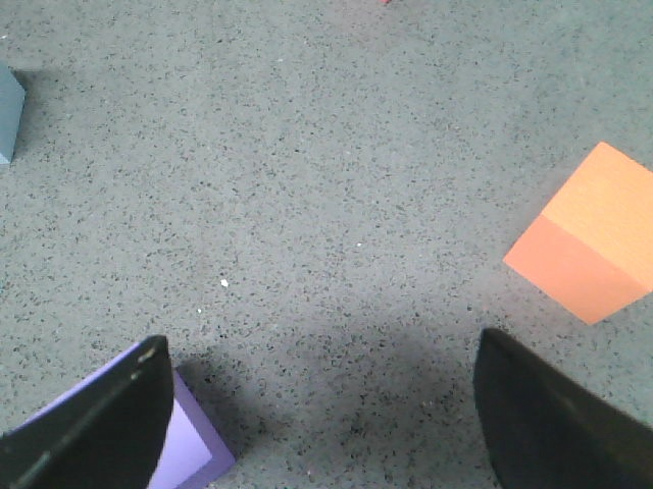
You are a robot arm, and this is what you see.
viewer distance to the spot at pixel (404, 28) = 39 centimetres
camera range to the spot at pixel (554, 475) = 8 centimetres
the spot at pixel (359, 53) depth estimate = 37 centimetres
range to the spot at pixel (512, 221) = 31 centimetres
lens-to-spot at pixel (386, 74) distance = 37 centimetres
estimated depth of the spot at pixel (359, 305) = 29 centimetres
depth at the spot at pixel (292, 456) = 26 centimetres
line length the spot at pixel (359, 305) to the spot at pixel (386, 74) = 18 centimetres
